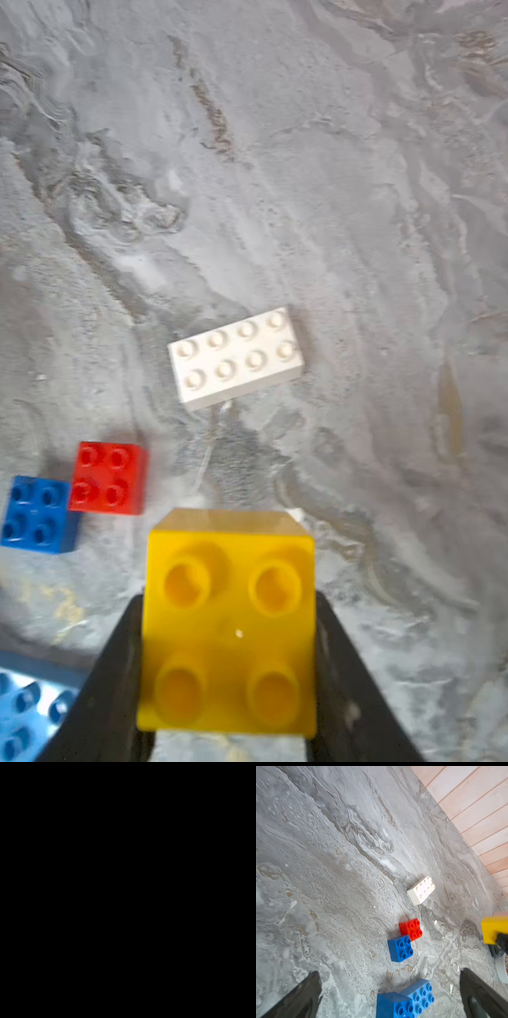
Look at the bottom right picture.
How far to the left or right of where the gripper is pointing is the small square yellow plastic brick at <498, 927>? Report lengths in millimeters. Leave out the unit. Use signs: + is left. -150
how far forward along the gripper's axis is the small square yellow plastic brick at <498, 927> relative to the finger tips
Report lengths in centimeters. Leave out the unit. 9.4
